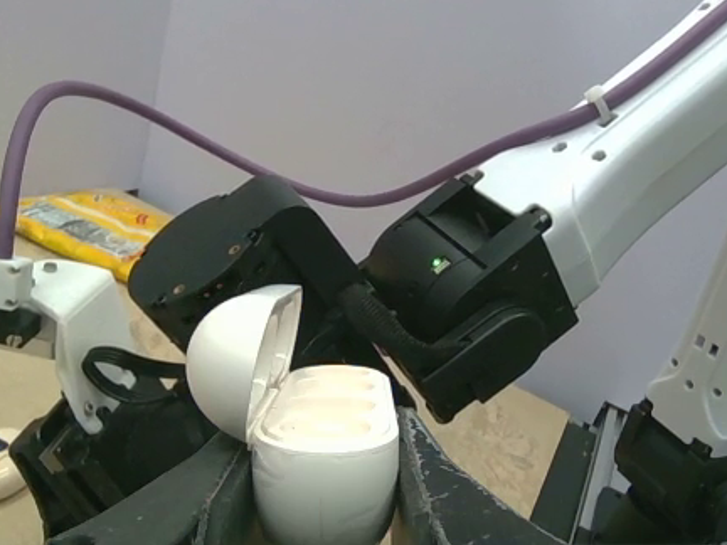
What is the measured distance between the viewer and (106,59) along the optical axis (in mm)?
866

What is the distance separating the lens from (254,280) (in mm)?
216

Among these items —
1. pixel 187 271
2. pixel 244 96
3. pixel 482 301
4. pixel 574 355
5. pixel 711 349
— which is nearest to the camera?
pixel 187 271

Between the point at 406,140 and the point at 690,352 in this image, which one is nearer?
the point at 690,352

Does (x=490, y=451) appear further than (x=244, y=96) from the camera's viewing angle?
No

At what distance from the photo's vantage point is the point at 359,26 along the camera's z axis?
81.1 centimetres

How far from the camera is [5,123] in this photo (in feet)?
2.543

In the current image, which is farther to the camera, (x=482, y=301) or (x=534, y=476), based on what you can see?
(x=534, y=476)

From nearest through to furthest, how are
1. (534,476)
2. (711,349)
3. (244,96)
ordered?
1. (711,349)
2. (534,476)
3. (244,96)

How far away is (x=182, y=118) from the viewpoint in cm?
95.5

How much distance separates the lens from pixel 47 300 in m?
0.261

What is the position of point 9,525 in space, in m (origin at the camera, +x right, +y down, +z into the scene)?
(-0.210, 0.150, 0.379)

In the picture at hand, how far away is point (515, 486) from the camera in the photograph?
57.4 centimetres

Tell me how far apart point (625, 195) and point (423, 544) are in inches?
8.87

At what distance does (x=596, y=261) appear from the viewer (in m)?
0.268

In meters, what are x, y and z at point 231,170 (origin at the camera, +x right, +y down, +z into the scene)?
(-0.185, -0.142, 0.934)

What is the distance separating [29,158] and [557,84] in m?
0.636

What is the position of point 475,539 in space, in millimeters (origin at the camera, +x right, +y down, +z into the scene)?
(13, 31, 75)

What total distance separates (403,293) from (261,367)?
0.162 metres

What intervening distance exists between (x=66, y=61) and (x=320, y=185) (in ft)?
1.127

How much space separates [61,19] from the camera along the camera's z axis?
78.7 centimetres

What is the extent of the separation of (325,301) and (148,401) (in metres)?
0.100
